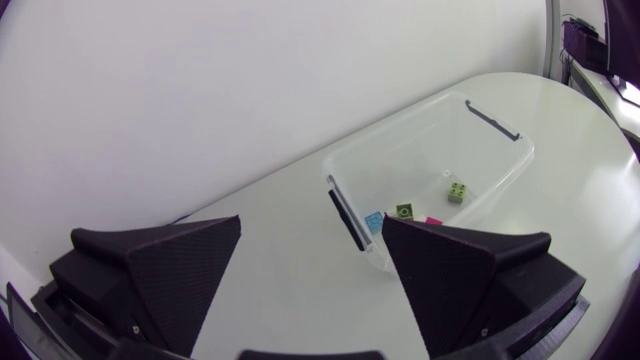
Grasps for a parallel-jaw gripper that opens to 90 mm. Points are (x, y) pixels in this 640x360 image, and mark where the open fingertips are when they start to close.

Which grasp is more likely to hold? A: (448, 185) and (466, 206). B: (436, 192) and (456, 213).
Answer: A

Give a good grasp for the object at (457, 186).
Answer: [[448, 188], [465, 203]]

